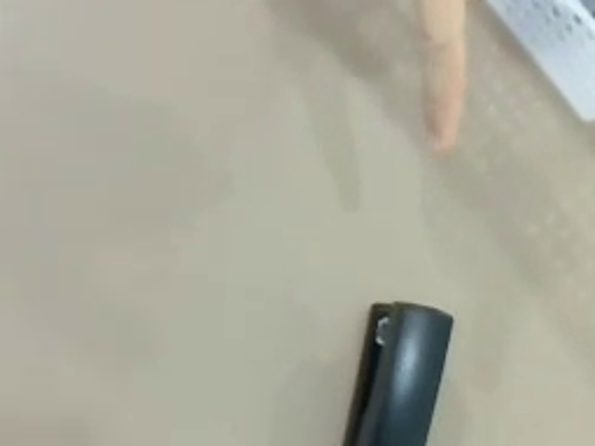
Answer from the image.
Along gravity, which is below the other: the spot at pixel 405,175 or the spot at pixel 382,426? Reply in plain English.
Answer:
It's the spot at pixel 405,175.
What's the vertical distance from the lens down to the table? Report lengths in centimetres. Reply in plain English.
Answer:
The camera is at 42.5 centimeters.
